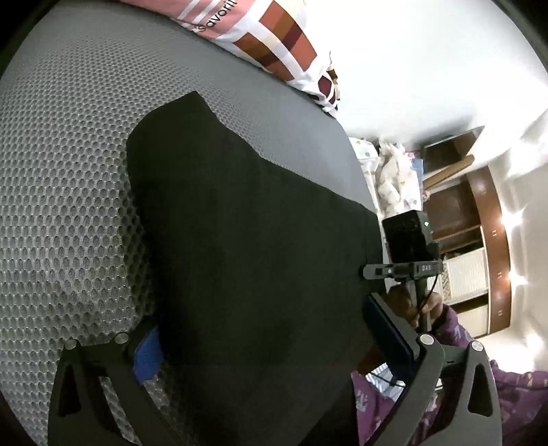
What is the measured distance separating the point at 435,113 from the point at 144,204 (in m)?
1.350

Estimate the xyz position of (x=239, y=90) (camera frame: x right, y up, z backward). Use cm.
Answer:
(-4.4, 18.0, -22.4)

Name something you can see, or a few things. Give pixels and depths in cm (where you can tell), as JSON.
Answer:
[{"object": "grey honeycomb-mesh mattress", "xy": [69, 171]}, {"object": "purple sleeve", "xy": [519, 396]}, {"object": "patterned cloth", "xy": [393, 171], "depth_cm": 93.9}]

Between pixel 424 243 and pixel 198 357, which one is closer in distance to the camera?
pixel 198 357

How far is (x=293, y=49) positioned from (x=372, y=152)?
2.696ft

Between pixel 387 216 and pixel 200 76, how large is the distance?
1.023m

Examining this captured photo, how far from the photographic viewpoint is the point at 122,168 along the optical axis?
101mm

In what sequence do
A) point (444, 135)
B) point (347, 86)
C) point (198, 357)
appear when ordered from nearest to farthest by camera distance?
point (198, 357)
point (347, 86)
point (444, 135)

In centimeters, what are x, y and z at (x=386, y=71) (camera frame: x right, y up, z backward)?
(40.1, 57.3, -51.4)

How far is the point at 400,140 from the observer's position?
1084 millimetres

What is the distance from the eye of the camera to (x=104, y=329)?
0.235ft

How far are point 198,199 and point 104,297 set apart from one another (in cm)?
7.4

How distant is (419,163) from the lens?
3.571ft

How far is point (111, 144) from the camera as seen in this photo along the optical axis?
0.096 metres

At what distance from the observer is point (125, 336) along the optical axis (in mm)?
64

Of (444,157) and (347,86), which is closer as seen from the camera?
(347,86)

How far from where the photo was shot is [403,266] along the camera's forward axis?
220 millimetres

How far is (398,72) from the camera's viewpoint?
509mm
